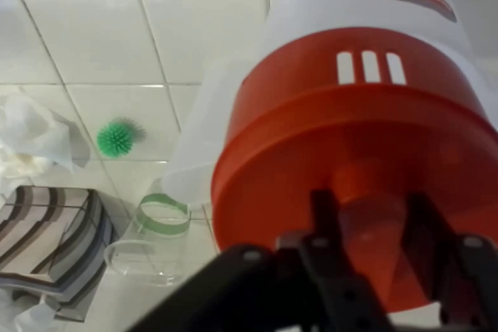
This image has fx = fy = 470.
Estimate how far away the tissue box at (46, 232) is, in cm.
58.3
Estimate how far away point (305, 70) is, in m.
0.16
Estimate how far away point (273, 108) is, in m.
0.15
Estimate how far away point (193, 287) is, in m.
0.11
